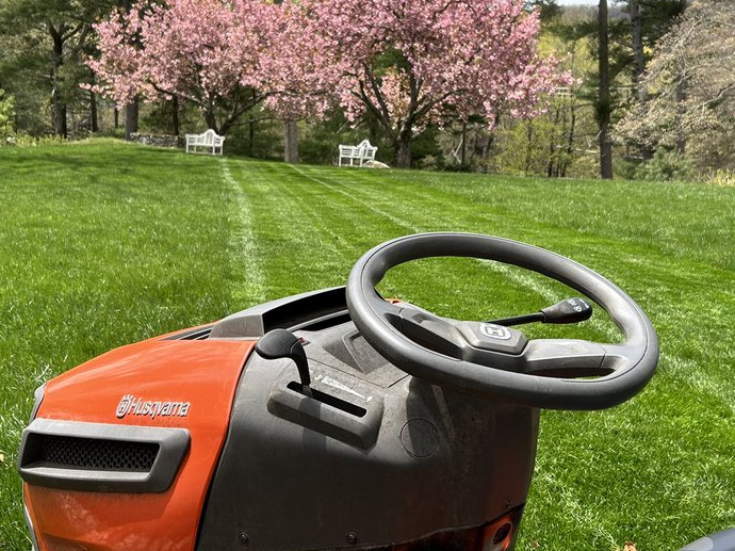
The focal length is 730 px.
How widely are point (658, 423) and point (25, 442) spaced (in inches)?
112

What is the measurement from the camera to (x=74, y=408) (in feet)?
4.45

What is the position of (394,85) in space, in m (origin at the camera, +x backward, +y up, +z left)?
(-23.87, 6.37, -0.91)

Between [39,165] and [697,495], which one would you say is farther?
[39,165]

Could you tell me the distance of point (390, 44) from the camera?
755 inches

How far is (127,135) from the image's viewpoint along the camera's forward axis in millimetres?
29012

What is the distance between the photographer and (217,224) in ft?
27.3

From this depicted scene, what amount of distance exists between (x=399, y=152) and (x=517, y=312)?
52.9ft

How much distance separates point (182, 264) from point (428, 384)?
506 cm

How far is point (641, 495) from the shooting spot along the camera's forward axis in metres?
2.83

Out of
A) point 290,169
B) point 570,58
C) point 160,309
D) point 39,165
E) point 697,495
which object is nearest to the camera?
point 697,495

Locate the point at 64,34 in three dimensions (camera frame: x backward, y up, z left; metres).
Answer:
(-31.22, 10.62, 13.35)

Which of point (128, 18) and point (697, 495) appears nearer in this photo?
point (697, 495)

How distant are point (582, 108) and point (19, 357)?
128 ft

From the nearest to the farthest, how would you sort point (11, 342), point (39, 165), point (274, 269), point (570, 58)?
point (11, 342) → point (274, 269) → point (39, 165) → point (570, 58)

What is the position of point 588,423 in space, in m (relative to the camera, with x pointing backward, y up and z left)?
(-3.39, -0.66, -1.00)

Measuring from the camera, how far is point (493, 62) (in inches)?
742

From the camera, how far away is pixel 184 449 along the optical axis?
3.94ft

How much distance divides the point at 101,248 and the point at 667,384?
4.68 metres

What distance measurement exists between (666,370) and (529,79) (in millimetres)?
16652

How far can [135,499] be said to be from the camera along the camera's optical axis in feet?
4.05

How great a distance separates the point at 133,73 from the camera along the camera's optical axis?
85.8ft

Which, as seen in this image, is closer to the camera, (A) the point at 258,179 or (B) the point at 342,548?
(B) the point at 342,548
